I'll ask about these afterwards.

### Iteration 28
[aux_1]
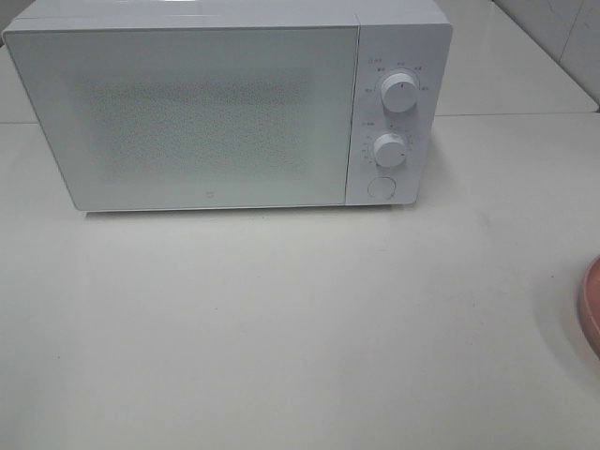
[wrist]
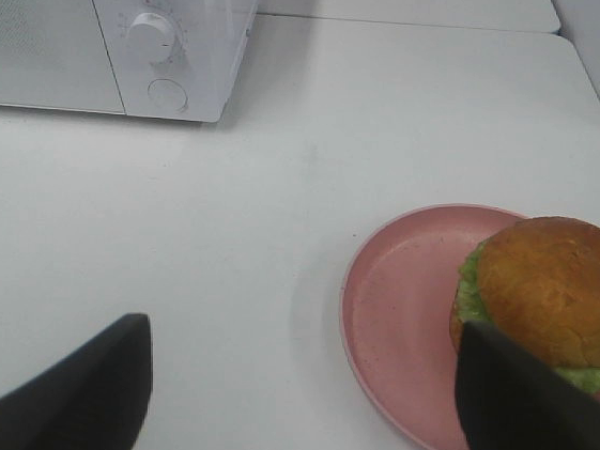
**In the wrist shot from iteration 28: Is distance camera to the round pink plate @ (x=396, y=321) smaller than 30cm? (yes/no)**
No

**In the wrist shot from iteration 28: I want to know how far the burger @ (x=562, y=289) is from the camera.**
29.9cm


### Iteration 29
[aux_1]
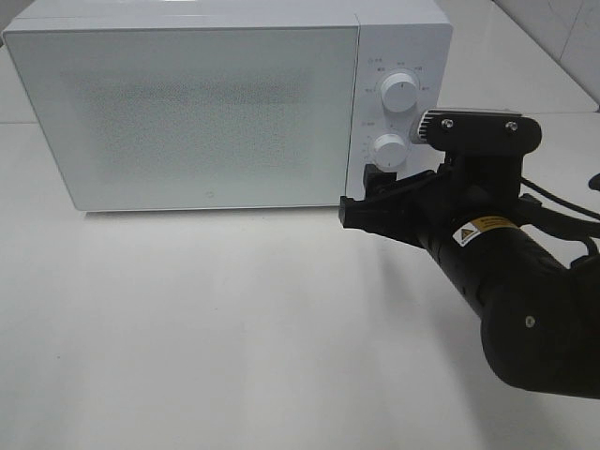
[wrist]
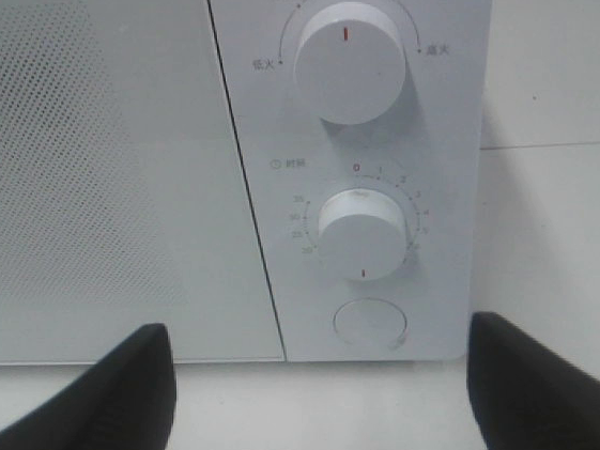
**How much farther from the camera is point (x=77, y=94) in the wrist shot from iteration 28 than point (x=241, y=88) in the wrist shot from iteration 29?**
30.8cm

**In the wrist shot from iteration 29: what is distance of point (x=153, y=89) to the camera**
20.0cm

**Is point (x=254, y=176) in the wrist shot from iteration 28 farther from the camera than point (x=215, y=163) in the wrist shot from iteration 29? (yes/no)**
Yes

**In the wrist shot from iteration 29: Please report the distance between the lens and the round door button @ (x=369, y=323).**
26.3cm

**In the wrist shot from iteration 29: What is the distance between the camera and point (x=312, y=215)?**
22.5cm

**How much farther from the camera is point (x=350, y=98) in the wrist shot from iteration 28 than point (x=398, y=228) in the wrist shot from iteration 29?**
35.5cm

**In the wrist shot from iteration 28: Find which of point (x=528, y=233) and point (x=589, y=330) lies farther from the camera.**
Point (x=528, y=233)

